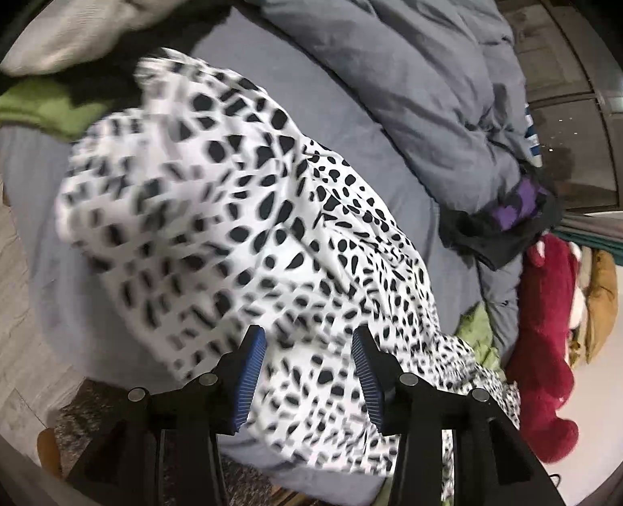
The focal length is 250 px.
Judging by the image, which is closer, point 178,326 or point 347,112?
point 178,326

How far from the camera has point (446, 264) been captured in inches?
13.90

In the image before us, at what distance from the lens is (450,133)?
0.28m

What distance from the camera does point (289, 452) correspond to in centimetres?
16.1

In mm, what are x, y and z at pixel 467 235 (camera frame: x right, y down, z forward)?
(264, -33, 362)

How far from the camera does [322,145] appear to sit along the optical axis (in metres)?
0.22

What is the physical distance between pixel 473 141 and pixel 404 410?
0.38m

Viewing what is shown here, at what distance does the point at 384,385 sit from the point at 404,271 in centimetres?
20.4

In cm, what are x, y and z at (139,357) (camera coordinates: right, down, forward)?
(-11.5, 6.8, 12.5)

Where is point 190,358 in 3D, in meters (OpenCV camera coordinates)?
(-0.078, 0.066, 0.134)

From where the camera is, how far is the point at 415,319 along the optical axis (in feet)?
0.85

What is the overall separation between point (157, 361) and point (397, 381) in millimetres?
149

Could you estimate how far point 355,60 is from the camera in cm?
22.9

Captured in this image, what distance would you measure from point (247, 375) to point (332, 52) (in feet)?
1.07

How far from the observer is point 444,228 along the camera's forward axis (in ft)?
1.18

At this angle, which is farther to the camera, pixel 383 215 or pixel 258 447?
pixel 383 215

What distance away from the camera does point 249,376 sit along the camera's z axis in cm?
8.5

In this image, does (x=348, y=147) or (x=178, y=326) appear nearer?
(x=178, y=326)

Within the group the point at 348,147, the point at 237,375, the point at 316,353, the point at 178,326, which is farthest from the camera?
the point at 348,147

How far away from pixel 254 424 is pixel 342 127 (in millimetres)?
301

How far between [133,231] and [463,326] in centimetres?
47.4

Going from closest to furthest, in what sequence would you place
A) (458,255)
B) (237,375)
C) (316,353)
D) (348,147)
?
(237,375) < (316,353) < (348,147) < (458,255)

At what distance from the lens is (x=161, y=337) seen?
0.409 feet
